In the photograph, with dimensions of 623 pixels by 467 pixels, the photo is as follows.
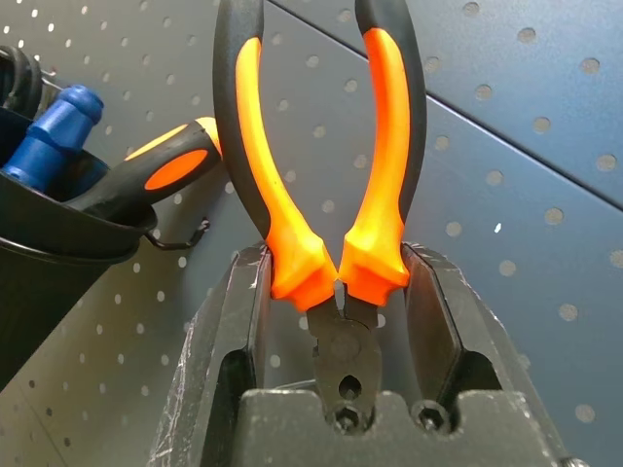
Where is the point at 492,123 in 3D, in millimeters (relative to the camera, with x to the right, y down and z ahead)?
(73, -43, 148)

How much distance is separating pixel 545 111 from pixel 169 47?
0.193 meters

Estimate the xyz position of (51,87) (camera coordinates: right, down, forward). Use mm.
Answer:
(-166, -96, 250)

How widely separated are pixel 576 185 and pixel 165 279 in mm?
196

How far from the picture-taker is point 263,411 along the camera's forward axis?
0.068 metres

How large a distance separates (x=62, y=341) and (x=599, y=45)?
318 mm

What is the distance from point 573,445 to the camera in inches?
5.07

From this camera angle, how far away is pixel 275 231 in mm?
122

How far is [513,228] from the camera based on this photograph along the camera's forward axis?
14.1 centimetres

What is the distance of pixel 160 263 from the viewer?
21.5cm

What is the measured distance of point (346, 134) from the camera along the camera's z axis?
172 millimetres

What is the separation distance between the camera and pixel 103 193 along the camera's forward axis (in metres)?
0.164

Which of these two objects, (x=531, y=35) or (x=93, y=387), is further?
(x=93, y=387)

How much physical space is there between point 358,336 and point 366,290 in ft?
0.055

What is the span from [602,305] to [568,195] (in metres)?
0.039

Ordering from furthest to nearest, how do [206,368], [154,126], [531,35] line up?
1. [154,126]
2. [531,35]
3. [206,368]

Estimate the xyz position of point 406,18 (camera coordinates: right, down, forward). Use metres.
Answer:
(0.029, -0.062, 0.110)

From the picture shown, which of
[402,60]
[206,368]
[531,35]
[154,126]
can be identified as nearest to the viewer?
[206,368]

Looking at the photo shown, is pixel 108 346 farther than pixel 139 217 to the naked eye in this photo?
Yes

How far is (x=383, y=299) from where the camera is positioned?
12.6 cm

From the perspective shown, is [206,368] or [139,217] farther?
[139,217]

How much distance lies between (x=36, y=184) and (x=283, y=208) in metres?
0.116

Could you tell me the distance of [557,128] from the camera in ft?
0.457
